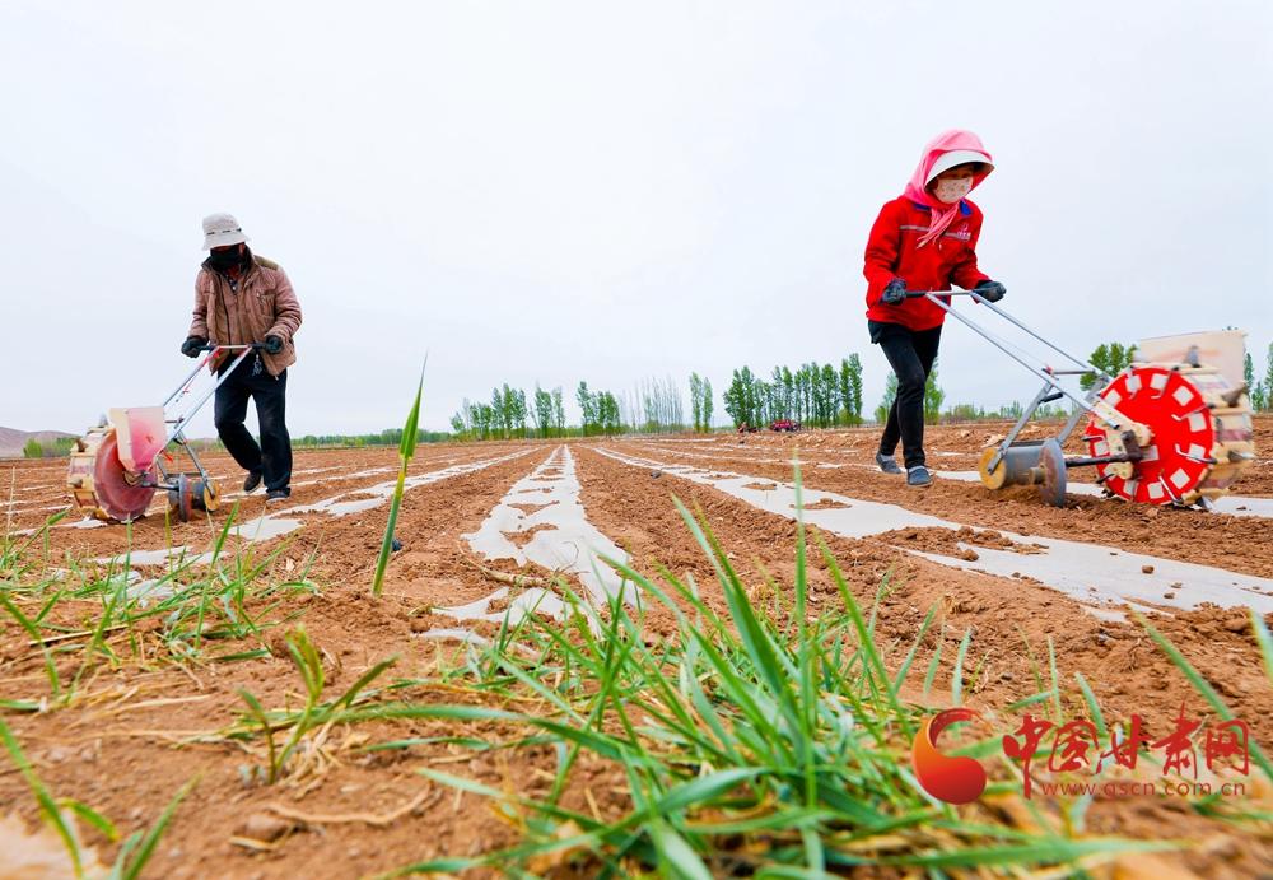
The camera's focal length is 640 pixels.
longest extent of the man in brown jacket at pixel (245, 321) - 156 cm.
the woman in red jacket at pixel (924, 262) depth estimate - 319 cm.
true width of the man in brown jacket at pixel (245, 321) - 57 cm.
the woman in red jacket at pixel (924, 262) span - 173 cm.
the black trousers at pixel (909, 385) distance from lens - 321 cm.
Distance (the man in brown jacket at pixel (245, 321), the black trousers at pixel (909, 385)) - 350 cm.
